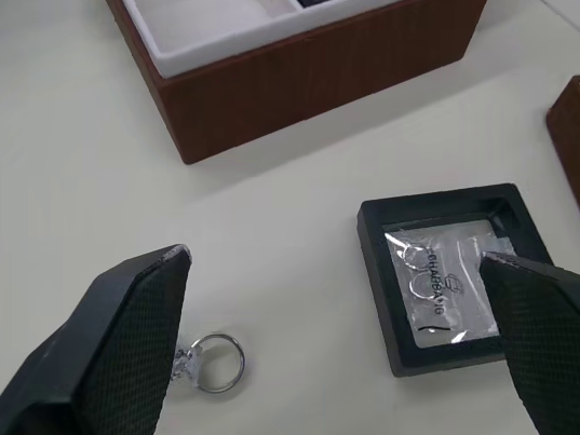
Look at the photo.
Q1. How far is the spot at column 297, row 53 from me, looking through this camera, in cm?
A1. Around 18.4 centimeters.

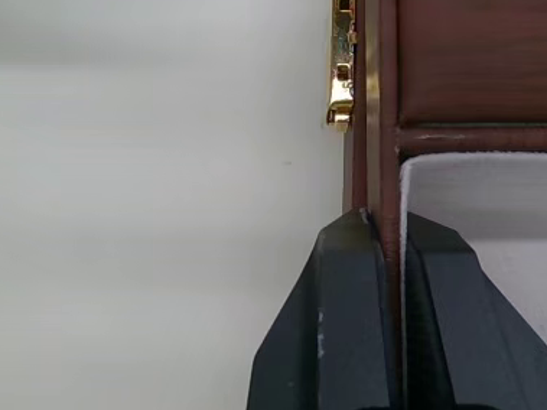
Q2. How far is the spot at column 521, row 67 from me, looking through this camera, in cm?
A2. Around 8.2 centimeters.

